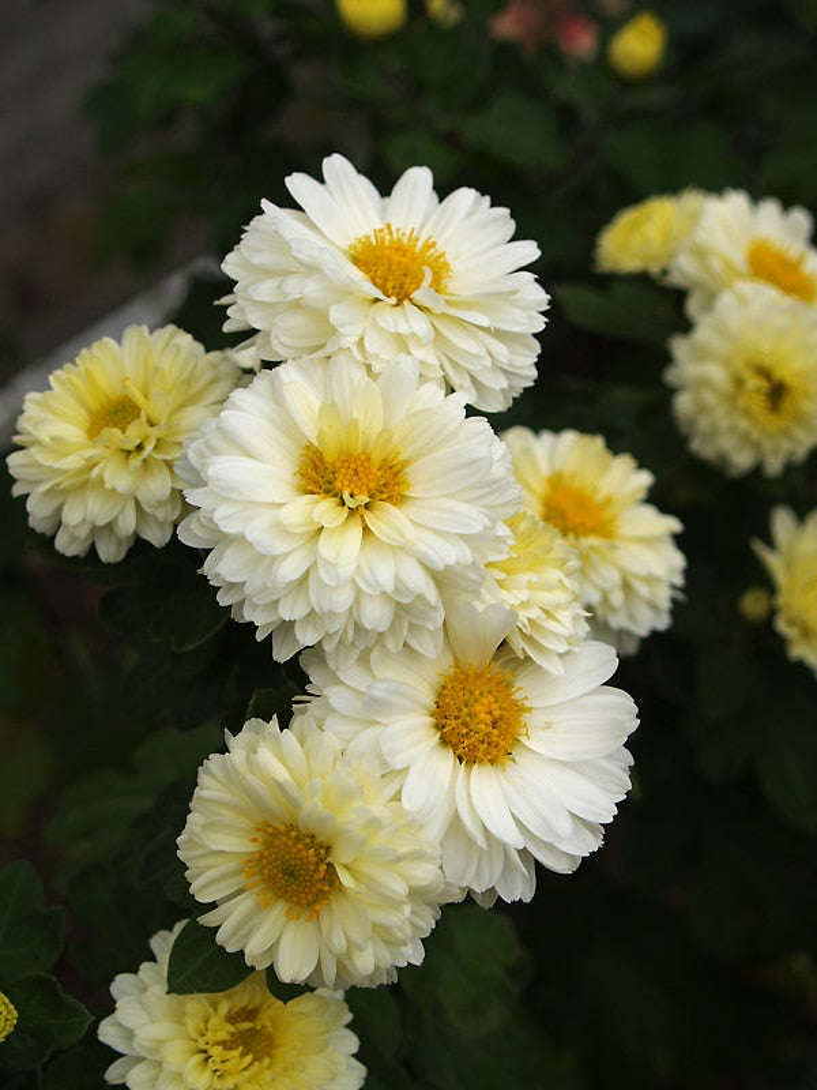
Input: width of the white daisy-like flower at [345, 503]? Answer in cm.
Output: 4.5 centimetres
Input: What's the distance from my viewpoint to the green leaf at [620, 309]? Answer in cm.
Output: 32.9 centimetres
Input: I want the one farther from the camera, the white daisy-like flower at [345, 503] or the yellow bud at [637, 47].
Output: The yellow bud
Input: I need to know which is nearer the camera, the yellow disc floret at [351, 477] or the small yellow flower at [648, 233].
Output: The yellow disc floret
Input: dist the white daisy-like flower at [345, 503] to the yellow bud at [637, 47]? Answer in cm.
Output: 18.1 centimetres
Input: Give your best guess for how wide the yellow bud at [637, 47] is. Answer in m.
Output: 0.011 metres
